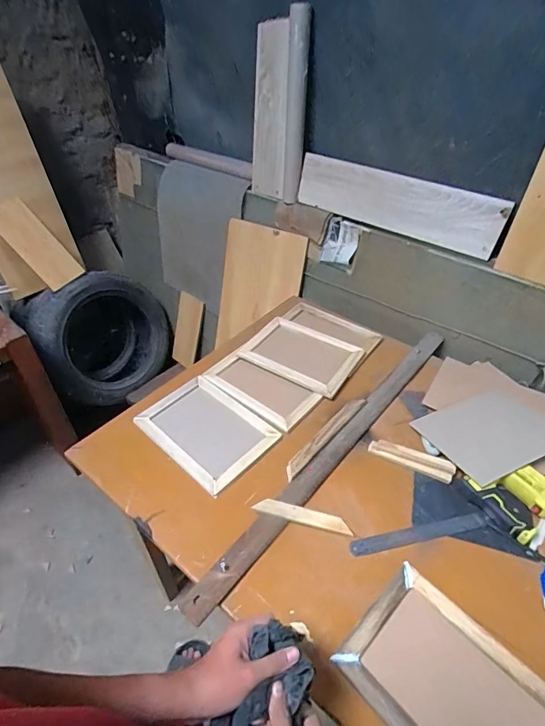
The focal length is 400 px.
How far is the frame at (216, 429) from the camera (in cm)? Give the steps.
Edge pixels: (168, 394), (248, 468)
Real size: about 25.6 cm
Apparent size = sqrt((248 - 168)^2 + (468 - 394)^2) = 109 px
Distance from the camera = focal length * real size / apparent size = 400 * 25.6 / 109 = 93.9 cm
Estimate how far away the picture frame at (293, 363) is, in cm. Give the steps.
Edge pixels: (257, 333), (349, 376)
Real size: about 28.7 cm
Apparent size = sqrt((349 - 257)^2 + (376 - 333)^2) = 102 px
Distance from the camera = focal length * real size / apparent size = 400 * 28.7 / 102 = 112.5 cm
